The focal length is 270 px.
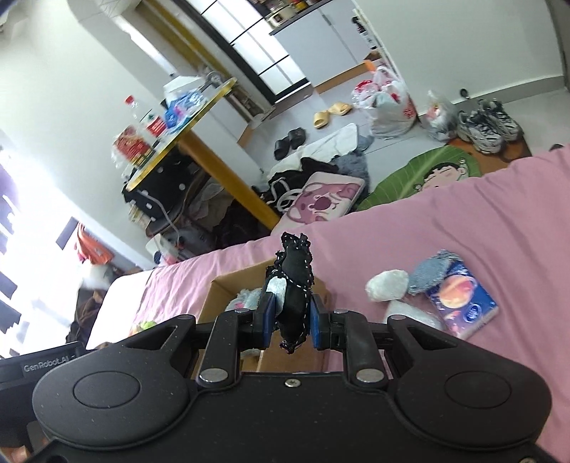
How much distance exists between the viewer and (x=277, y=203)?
1294 mm

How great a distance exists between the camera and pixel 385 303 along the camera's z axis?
0.290m

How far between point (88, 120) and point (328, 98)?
6.174 feet

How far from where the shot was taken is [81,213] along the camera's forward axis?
123.2 cm

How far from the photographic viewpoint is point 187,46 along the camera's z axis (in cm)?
232.4

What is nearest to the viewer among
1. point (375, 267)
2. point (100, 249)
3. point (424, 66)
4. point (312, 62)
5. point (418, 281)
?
point (418, 281)

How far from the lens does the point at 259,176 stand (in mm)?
1838

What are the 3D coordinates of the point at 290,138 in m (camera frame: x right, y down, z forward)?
(-0.017, -0.698, 1.820)

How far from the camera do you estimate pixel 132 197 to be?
1226mm

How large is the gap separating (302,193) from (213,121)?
891mm

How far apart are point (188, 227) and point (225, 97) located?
1.931 metres

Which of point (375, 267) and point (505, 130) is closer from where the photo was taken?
point (375, 267)

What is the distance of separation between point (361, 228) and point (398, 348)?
0.320 metres

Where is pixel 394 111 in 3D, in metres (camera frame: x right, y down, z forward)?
(0.472, -0.578, 1.079)

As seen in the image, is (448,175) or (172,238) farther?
(172,238)

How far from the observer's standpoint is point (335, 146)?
1.477 metres

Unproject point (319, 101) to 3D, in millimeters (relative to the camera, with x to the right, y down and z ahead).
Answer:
(235, -1202, 2171)

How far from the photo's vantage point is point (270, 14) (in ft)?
6.158

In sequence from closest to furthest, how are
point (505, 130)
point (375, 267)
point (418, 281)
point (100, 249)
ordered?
1. point (418, 281)
2. point (375, 267)
3. point (505, 130)
4. point (100, 249)

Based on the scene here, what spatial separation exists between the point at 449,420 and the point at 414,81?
128.2cm

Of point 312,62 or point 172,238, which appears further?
point 312,62

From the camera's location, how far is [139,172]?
2.620 ft

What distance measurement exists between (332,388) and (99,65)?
182.1 centimetres
